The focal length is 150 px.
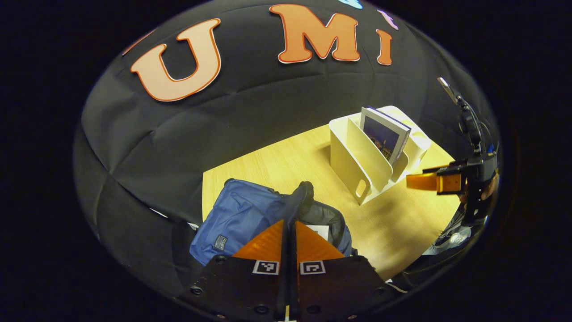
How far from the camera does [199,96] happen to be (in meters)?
0.368

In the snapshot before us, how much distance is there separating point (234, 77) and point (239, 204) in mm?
447

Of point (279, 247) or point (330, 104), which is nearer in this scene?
point (279, 247)

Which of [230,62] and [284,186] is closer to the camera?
[230,62]

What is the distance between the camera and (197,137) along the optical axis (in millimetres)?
488

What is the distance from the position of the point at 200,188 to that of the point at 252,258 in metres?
0.696

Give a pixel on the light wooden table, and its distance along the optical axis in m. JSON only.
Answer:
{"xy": [268, 165], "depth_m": 0.608}

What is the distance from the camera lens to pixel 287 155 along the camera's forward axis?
627 millimetres

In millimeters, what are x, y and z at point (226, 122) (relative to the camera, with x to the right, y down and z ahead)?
(-227, -182, 499)

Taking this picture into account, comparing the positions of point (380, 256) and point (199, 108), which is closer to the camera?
point (380, 256)

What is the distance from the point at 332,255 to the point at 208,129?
574 millimetres

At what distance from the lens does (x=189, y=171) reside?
1.875 feet

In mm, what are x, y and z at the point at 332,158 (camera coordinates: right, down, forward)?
(177, -22, 508)

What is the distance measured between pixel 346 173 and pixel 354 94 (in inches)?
19.18

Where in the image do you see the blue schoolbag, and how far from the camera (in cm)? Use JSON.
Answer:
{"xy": [237, 215], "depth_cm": 33.9}

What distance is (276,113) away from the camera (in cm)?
55.6

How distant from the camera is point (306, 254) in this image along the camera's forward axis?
80 millimetres

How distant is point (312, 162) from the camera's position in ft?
1.900

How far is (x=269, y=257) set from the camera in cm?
7.6
